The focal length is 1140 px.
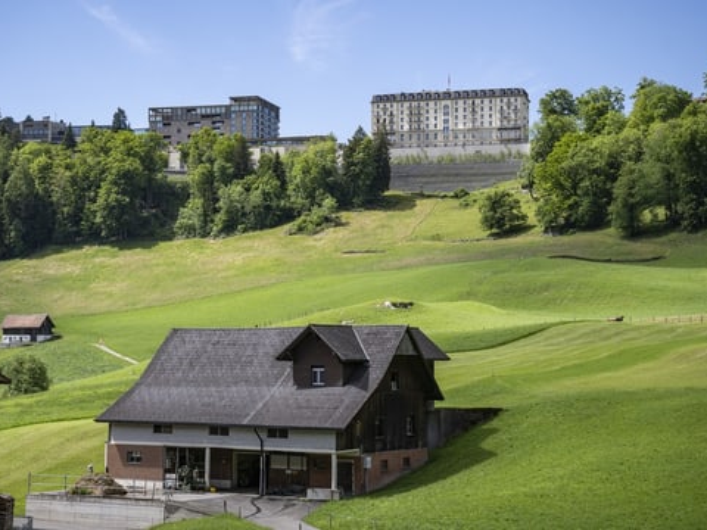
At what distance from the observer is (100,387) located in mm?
75678

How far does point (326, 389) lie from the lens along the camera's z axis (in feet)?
159

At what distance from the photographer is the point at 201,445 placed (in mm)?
48221

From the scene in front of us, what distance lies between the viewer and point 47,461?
52565 millimetres

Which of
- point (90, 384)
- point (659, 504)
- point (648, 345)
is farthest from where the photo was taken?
point (90, 384)

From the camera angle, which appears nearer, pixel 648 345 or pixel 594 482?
pixel 594 482

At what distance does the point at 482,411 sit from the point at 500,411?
0.87 m

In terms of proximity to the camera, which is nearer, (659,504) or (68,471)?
(659,504)

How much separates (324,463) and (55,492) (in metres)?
10.9

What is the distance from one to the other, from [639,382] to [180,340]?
21.3 metres

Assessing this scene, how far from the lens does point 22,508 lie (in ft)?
151

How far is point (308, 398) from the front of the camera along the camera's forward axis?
47932mm

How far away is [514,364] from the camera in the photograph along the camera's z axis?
63386mm

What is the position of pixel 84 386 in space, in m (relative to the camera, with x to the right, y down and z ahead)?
(-18.82, 8.51, 78.99)

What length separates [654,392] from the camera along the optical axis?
158 ft

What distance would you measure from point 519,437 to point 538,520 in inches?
466

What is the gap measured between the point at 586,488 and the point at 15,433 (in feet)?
111

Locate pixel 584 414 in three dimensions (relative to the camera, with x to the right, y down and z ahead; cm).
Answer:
(952, 618, 4730)

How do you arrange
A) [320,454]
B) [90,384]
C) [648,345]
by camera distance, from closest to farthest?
[320,454] < [648,345] < [90,384]

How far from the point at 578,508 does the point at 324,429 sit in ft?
41.3

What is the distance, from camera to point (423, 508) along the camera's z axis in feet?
128

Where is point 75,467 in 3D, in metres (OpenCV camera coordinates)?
(-12.68, 9.26, 51.52)

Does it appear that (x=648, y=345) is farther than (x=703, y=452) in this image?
Yes
